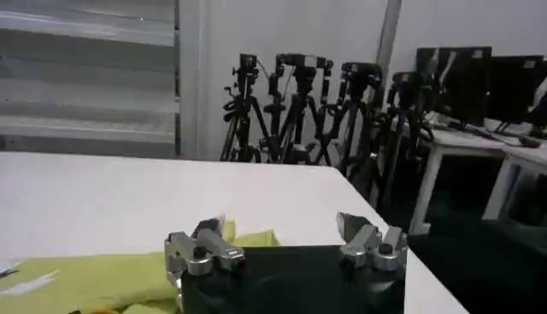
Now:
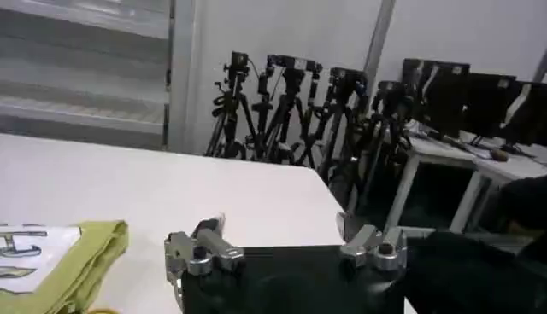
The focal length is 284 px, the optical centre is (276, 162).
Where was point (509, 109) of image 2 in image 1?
[538, 91]
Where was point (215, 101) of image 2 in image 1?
[226, 107]
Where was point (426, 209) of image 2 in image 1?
[451, 203]
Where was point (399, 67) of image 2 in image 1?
[413, 58]
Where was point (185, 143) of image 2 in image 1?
[199, 152]
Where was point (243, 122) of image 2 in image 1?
[255, 125]
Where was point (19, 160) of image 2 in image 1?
[27, 180]
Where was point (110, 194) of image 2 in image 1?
[122, 210]
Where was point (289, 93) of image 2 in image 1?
[300, 92]
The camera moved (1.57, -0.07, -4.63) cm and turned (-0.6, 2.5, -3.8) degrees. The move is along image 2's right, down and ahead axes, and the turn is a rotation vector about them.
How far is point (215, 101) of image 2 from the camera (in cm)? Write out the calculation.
In image 1: (226, 107)
Lens distortion: small
Without the rotation = (226, 107) rotated by (0.6, -2.5, 3.8) degrees = (217, 100)
Parallax in x = 217 - 215 = 2 px, too small to triangulate
Depth: about 143.0 cm
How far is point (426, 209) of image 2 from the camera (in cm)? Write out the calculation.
In image 1: (451, 203)
Lens distortion: small
Without the rotation = (451, 203) rotated by (0.6, -2.5, 3.8) degrees = (431, 210)
Parallax in x = 431 - 426 = 5 px, too small to triangulate
Depth: about 174.4 cm
